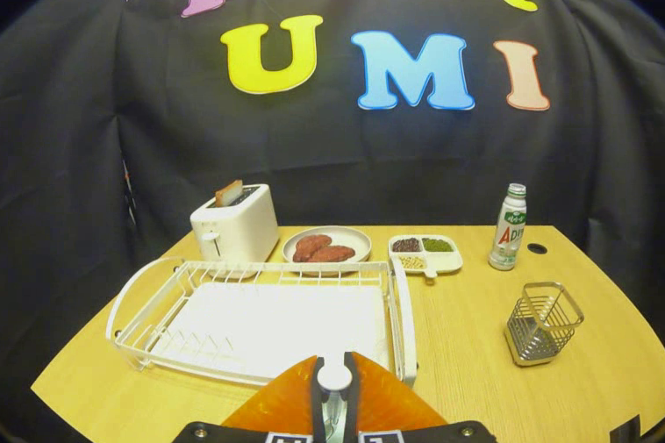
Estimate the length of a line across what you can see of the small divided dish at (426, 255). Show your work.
Real size ≈ 15.2 cm
Edge pixels: (389, 257), (461, 257)
Size in pixels = 461 - 389 = 72 px
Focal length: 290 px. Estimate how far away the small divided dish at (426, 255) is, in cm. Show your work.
Depth = focal length · real size / size in pixels = 290 · 15.2 / 72 = 61.2 cm
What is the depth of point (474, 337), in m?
0.37
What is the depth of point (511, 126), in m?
0.71
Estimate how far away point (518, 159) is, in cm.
75.0
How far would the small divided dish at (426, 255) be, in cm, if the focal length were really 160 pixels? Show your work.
Depth = focal length · real size / size in pixels = 160 · 15.2 / 72 = 33.8 cm
